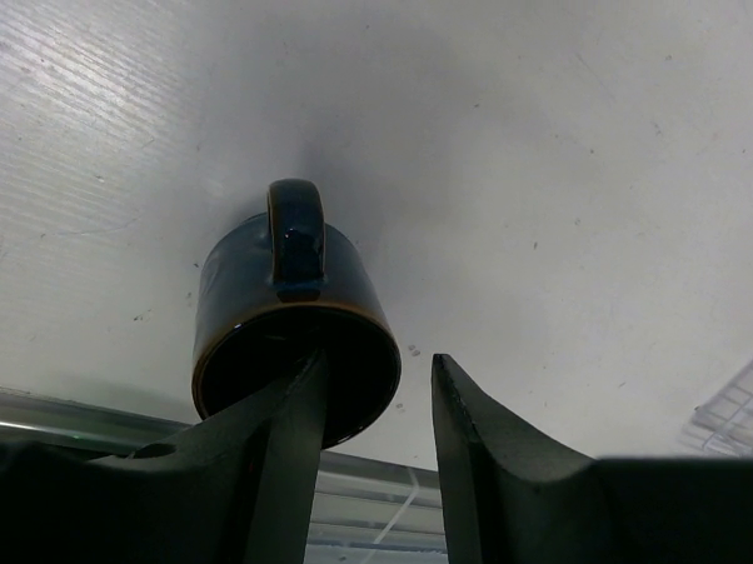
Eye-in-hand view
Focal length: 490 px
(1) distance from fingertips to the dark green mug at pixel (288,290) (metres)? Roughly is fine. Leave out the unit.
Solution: 0.04
